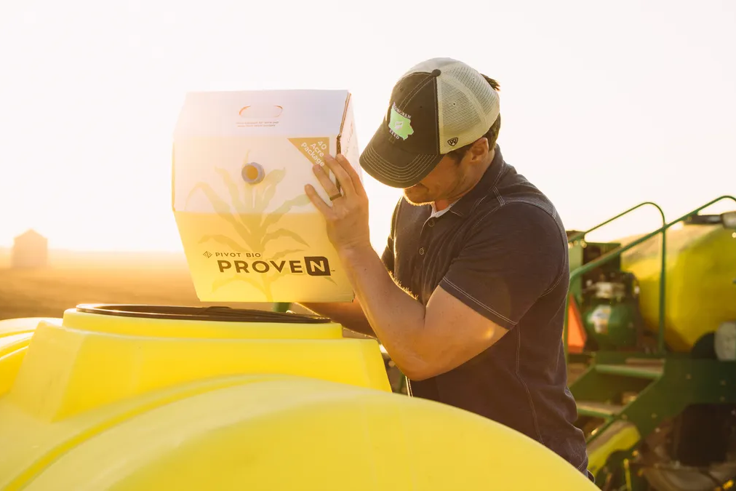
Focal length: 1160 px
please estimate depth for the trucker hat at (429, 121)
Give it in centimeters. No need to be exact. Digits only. 203
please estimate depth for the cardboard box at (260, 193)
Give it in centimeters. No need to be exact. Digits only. 197
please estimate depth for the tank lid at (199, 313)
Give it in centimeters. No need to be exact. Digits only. 193
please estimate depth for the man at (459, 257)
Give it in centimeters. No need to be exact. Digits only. 199
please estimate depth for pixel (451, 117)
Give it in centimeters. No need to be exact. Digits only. 202
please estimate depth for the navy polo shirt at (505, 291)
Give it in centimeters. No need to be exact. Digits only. 194
